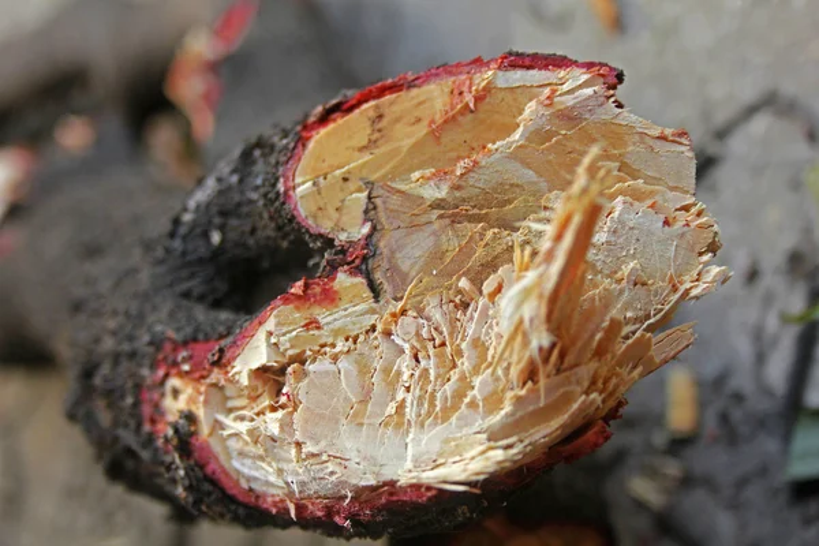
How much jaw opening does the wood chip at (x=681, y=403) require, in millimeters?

~8 mm

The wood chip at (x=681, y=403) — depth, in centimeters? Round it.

~29 cm

